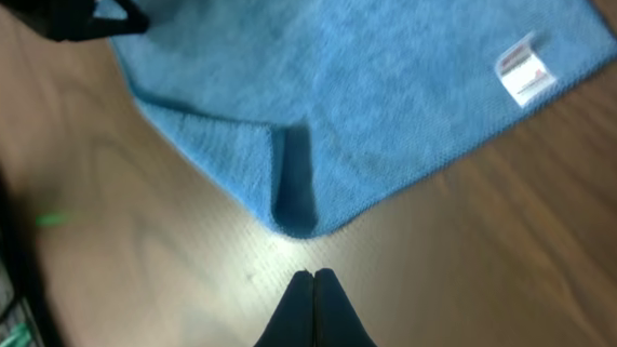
Prompt: Which one is deeper in the image, the point at (430, 14) or the point at (241, 285)?
Response: point at (241, 285)

Prompt: Which one is deeper in the image, the point at (566, 199) or the point at (227, 12)?
Response: point at (227, 12)

Prompt: Which one is deeper in the image, the point at (587, 251) or the point at (356, 79)?
Response: point at (356, 79)

Prompt: What's the depth of the point at (313, 87) in this frame, in centimeters? Roughly is fine. Just the number.
Response: 25

Prompt: Give an estimate of the distance between the point at (356, 79) and the point at (241, 285). [centimeters] Roughly is fine. Just the number.
Response: 18

